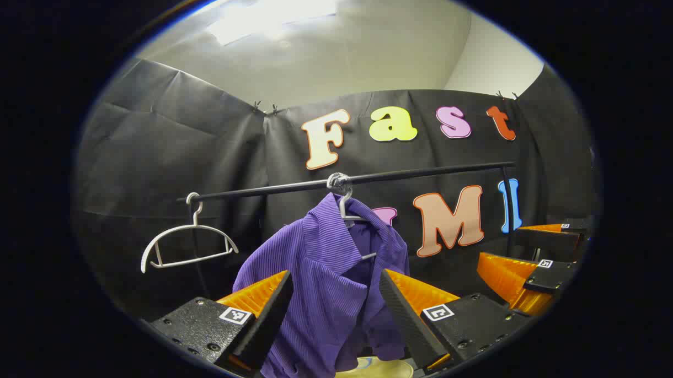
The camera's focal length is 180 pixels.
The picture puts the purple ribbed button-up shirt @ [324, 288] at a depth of 9 inches.
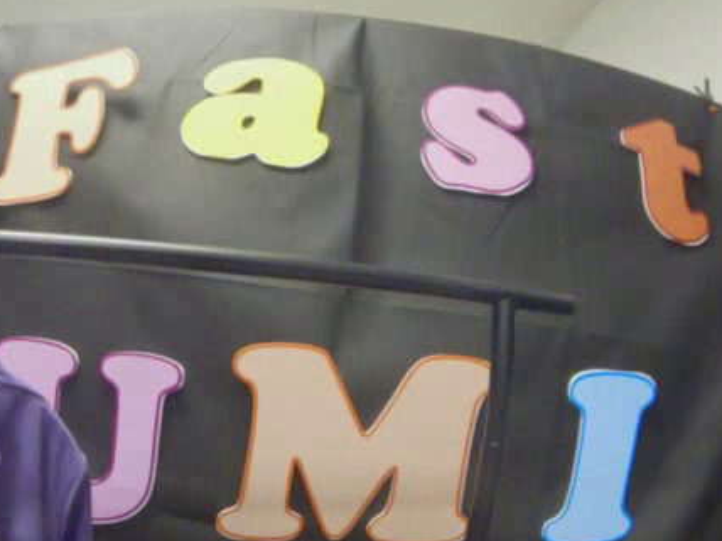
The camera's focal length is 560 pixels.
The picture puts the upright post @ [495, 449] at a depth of 15 inches.
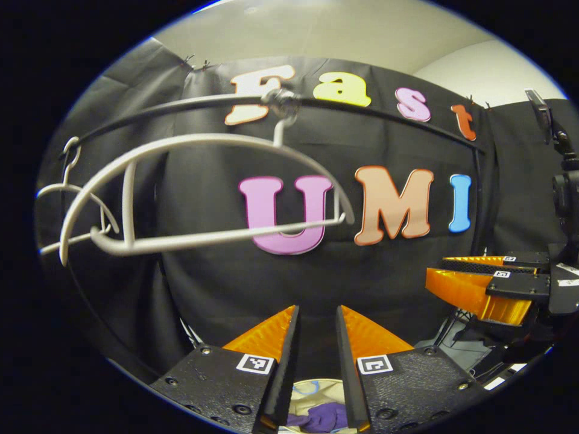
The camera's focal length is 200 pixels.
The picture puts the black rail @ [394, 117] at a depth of 9 inches.
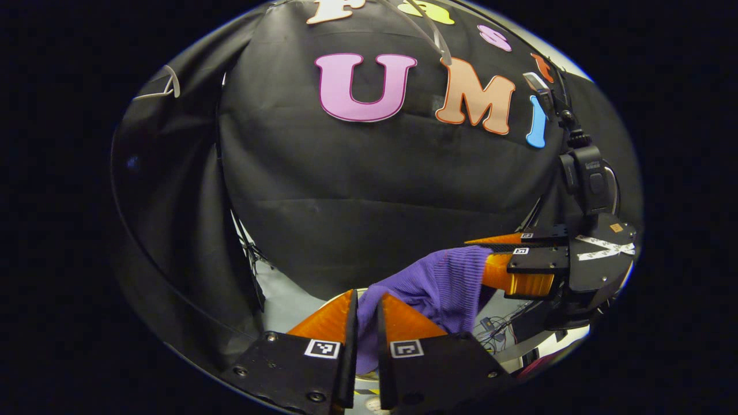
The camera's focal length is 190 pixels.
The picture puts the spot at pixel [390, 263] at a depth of 33 inches.
